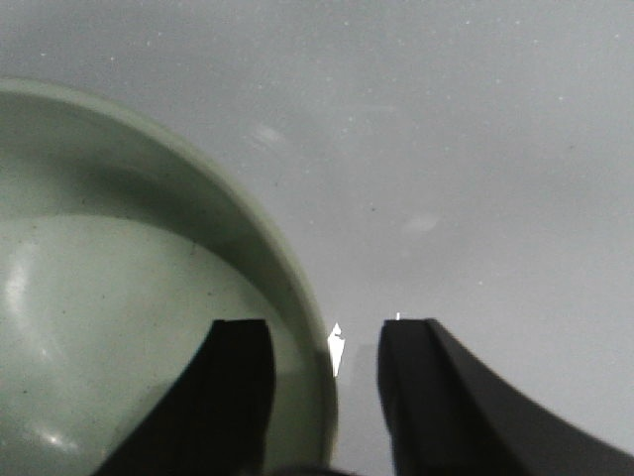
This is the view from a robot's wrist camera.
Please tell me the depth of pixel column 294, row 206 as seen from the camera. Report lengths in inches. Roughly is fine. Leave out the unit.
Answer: 6
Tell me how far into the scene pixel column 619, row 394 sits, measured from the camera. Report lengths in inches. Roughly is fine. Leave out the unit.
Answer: 6
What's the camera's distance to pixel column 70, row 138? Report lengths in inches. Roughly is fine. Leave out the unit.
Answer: 5
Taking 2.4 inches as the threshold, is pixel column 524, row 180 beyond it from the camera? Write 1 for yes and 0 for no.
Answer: 1
